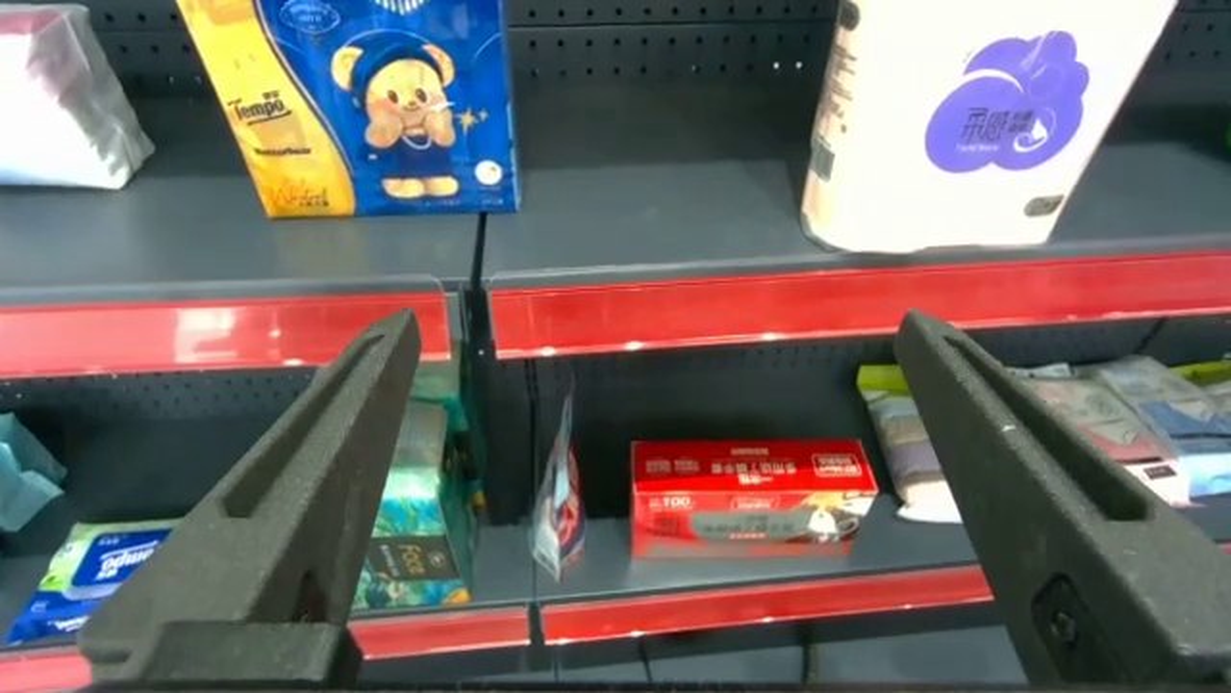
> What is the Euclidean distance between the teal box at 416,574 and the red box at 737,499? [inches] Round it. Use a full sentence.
The 3D distance between the teal box at 416,574 and the red box at 737,499 comes to 12 inches.
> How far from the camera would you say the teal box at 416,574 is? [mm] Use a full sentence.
Measured from the camera, the teal box at 416,574 is 576 millimetres away.
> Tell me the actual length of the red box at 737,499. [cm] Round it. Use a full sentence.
The length of the red box at 737,499 is about 23 centimetres.
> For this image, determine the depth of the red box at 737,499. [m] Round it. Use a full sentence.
The red box at 737,499 appears at a camera distance of 0.61 metres.
